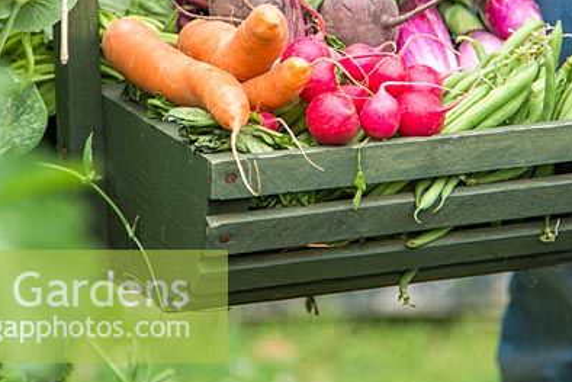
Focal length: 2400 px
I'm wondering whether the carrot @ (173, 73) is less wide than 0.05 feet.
Nope.
